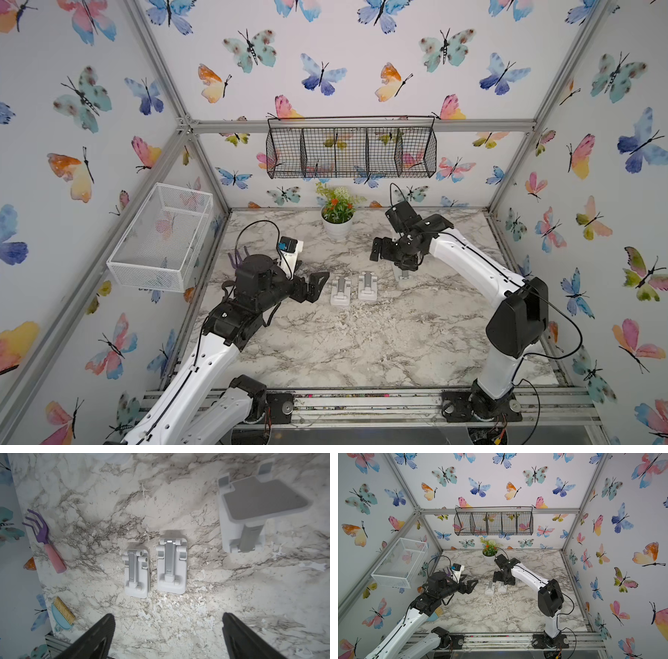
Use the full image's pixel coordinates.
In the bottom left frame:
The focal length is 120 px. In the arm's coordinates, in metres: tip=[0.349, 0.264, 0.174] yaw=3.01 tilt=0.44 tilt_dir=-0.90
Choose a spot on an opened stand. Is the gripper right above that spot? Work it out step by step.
Opened stand: at (264, 497)
Spot straight below the gripper: (191, 567)
Offset right in the image ≈ 0.085 m
Offset up in the image ≈ 0.103 m
Image right, in the arm's axes = (cos(yaw), sin(yaw)) = (cos(3.01), sin(3.01)) = (-0.991, 0.131)
Image up, in the arm's axes = (-sin(yaw), cos(yaw)) = (-0.131, -0.991)
Move = offset right * image right + offset up * image up = 0.085 * (-0.991, 0.131) + 0.103 * (-0.131, -0.991) = (-0.098, -0.091) m
New position = tip + move = (0.349, 0.264) + (-0.098, -0.091) = (0.251, 0.173) m
Length of the move = sqrt((-0.098)^2 + (-0.091)^2) = 0.134 m
Lined up (within 0.02 m)? 0.134 >= 0.02, so no
